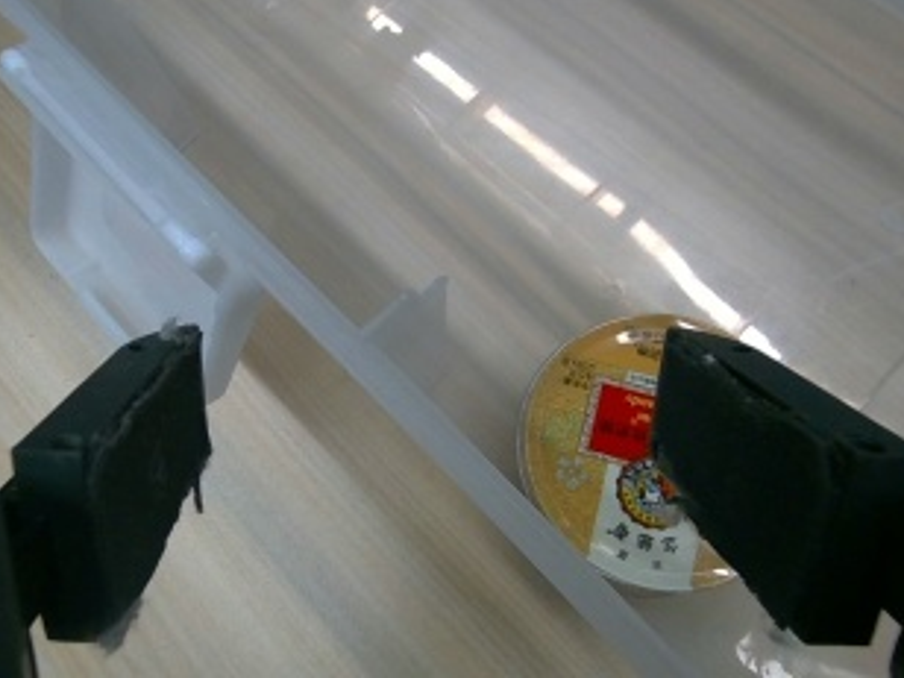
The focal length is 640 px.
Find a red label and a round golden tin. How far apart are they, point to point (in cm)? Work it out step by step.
Red label: at (620, 435), depth ≈ 16.1 cm
Round golden tin: at (594, 479), depth ≈ 15.9 cm
Gap across the image ≈ 1.3 cm
Depth gap = 16.1 - 15.9 = 0.2 cm
Total distance = sqrt(gap across the image^2 + depth gap^2) = sqrt(1.3^2 + 0.2^2) = 1.3 cm
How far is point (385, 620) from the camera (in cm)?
18.3
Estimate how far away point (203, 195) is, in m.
0.111
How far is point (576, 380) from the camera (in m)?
0.166
